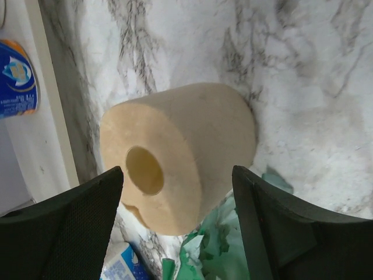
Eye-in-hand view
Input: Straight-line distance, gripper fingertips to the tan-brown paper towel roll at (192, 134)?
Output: It measures 2.6 centimetres.
